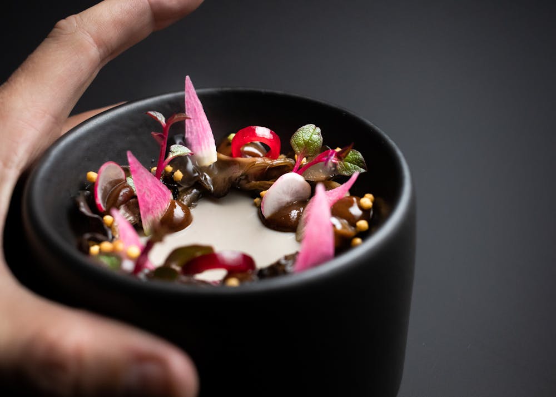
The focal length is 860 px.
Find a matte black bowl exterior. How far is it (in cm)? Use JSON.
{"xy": [264, 314], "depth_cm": 20.0}
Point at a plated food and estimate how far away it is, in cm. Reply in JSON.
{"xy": [218, 174], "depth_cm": 27.1}
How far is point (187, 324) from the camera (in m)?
0.199
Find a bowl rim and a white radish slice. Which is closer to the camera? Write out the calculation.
Bowl rim: pixel (166, 287), depth ≈ 19.7 cm
White radish slice: pixel (284, 193), depth ≈ 25.9 cm
Compare the depths: 19.7 < 25.9
Answer: bowl rim
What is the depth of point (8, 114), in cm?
25.9
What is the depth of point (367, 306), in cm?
21.5
